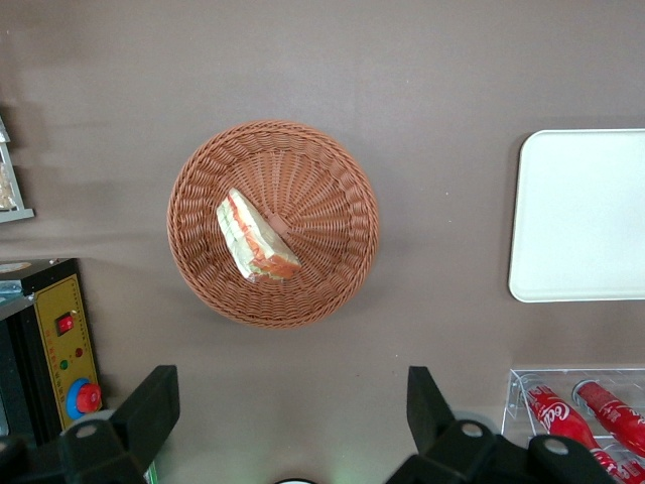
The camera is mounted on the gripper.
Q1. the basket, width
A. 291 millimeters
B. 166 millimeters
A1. A

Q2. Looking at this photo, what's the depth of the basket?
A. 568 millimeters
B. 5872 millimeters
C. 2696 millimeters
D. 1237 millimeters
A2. A

